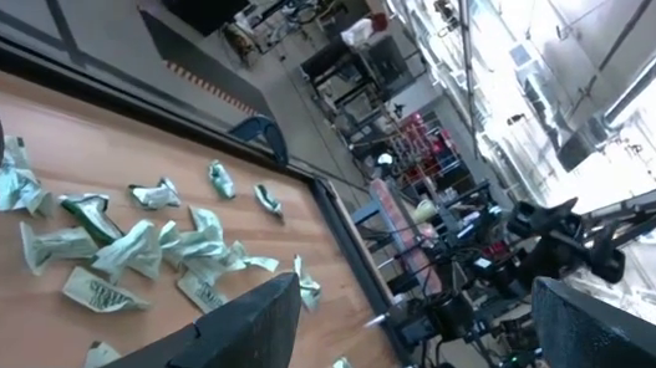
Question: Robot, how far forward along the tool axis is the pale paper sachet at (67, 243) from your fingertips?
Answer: ~5.9 inches

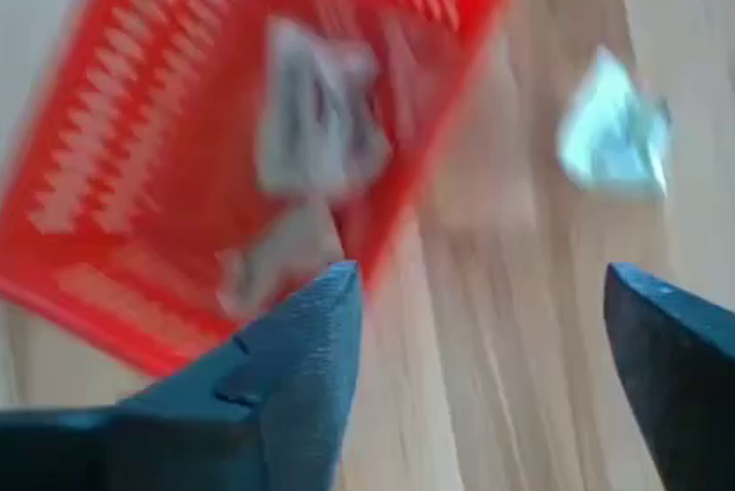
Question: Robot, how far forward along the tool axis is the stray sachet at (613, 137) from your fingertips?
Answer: ~3.5 inches

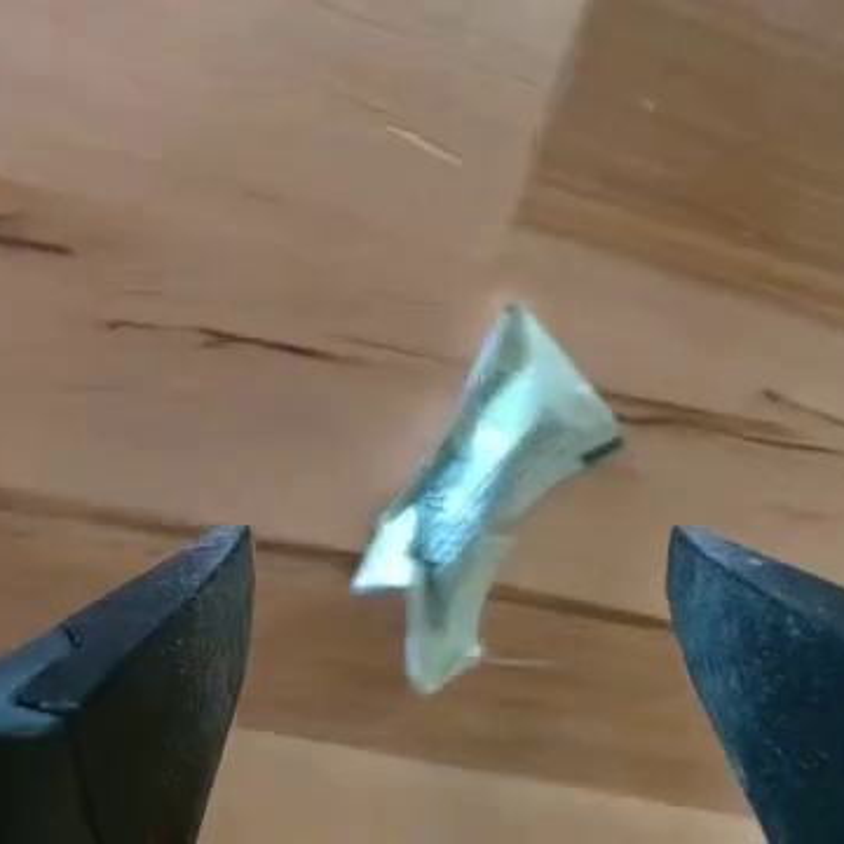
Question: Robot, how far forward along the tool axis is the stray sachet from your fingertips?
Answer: ~0.4 inches

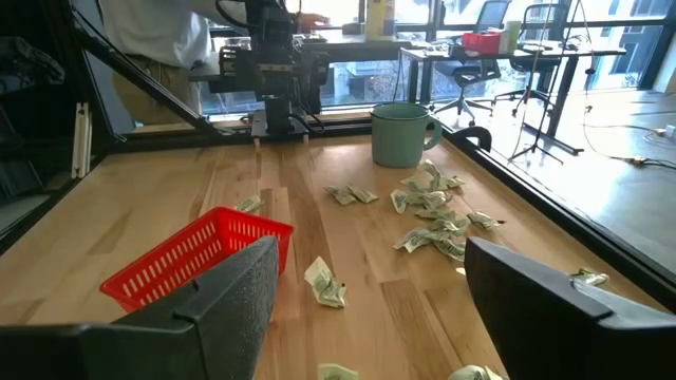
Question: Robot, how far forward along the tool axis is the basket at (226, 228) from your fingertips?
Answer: ~11.0 inches

